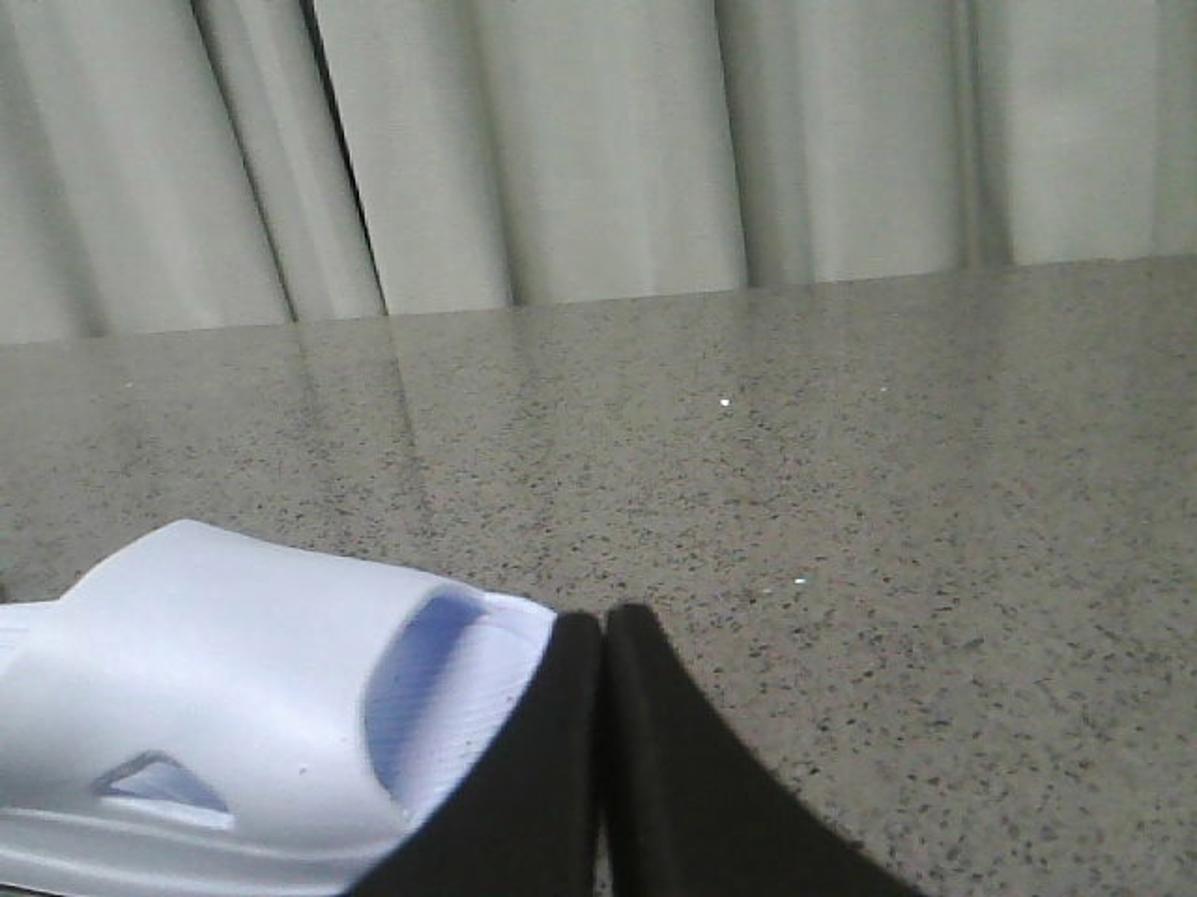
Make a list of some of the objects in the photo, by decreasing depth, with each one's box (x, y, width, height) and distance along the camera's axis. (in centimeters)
white curtain: [0, 0, 1197, 342], 65.1 cm
white plastic slipper: [0, 521, 555, 376], 19.8 cm

